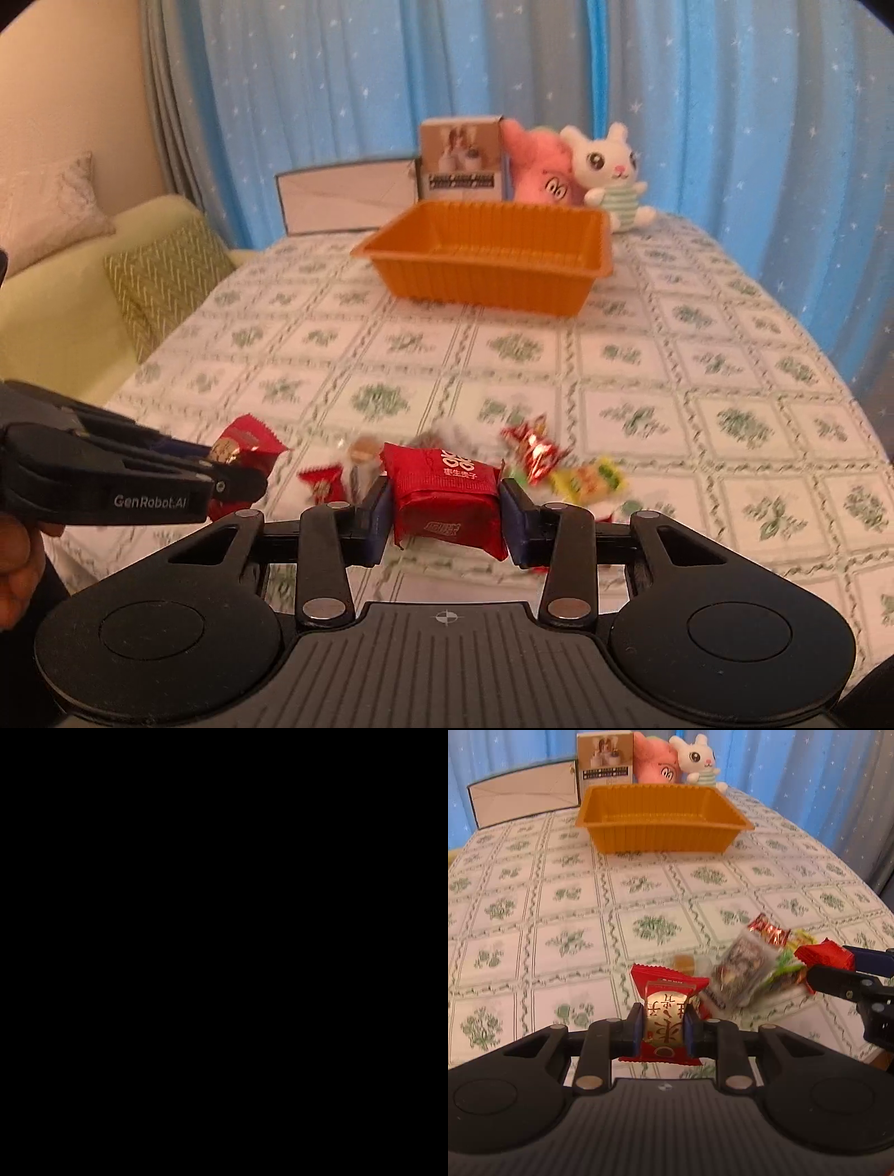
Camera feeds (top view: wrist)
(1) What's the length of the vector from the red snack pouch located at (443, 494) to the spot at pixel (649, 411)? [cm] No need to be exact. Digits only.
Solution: 24
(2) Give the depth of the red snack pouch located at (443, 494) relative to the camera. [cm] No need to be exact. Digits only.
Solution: 13
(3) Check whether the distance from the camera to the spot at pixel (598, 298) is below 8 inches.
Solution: No
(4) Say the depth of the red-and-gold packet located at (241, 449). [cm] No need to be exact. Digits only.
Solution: 20
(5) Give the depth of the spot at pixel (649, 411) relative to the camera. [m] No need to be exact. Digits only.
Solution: 0.30
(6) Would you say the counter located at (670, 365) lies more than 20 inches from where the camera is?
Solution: No
